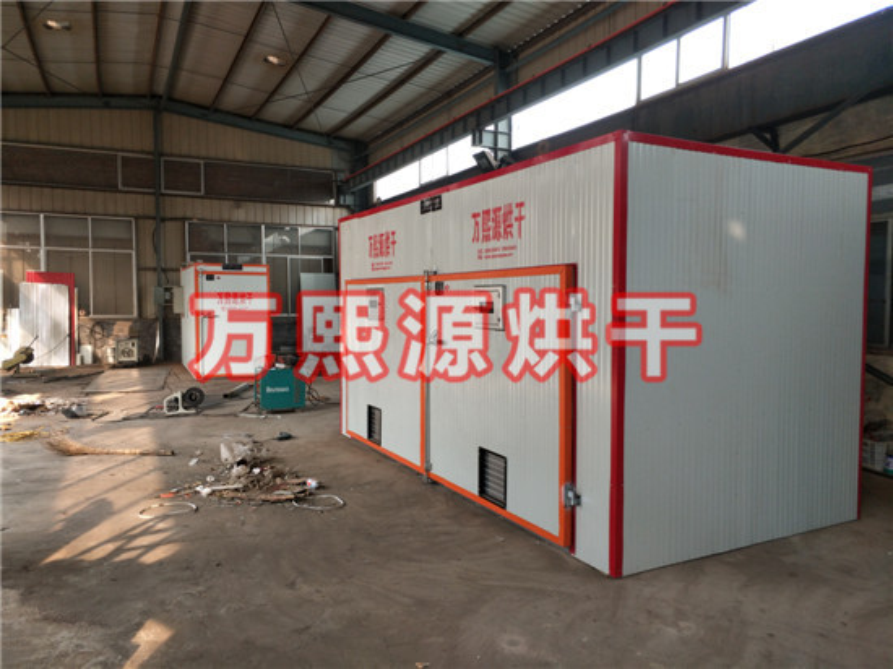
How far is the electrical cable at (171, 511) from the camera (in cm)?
460.1
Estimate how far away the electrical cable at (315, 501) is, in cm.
473.1
